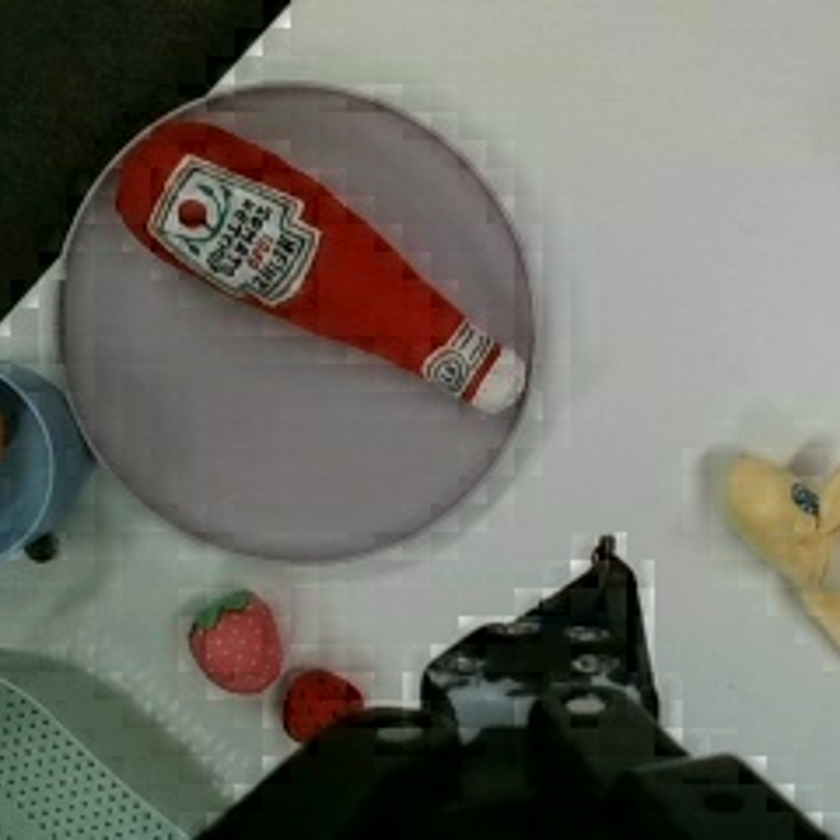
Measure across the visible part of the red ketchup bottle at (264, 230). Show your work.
Physical size ≈ 22.1 cm
Edge pixels: (124, 161), (519, 358)
Apparent size = √((519 - 124)² + (358 - 161)²) = 441 px
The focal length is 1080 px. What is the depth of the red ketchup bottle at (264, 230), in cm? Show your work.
Depth = focal length × physical size / apparent size = 1080 × 22.1 / 441 = 54.1 cm
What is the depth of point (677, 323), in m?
0.600
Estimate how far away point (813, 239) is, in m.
0.602
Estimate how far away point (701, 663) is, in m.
0.601
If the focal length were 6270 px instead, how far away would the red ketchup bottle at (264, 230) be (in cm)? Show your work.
Depth = focal length × physical size / apparent size = 6270 × 22.1 / 441 = 314.2 cm
